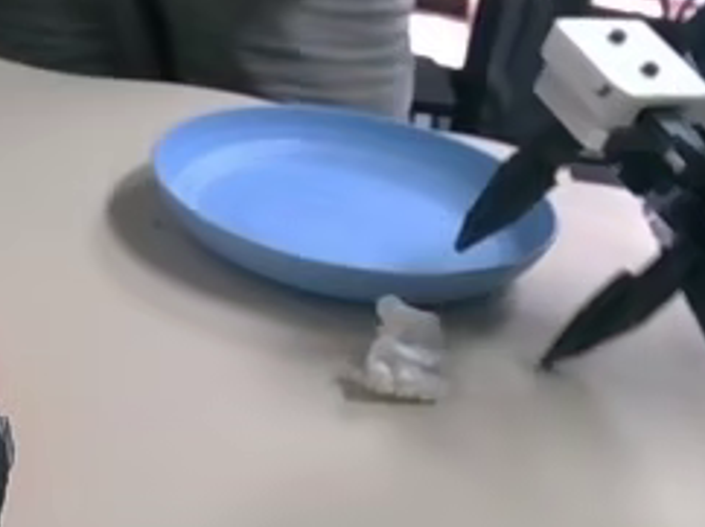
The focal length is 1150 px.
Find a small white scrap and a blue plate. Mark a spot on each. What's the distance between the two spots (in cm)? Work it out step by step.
Small white scrap: pixel (400, 371), depth ≈ 42.8 cm
Blue plate: pixel (330, 202), depth ≈ 56.2 cm
Offset in the image plane ≈ 8.5 cm
Depth offset = 56.2 - 42.8 = 13.4 cm
Total distance = √(offset in the image plane² + depth offset²) = √(8.5² + 13.4²) = 15.9 cm
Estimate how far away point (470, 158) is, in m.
0.616
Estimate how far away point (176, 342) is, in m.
0.435
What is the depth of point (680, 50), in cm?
44.5
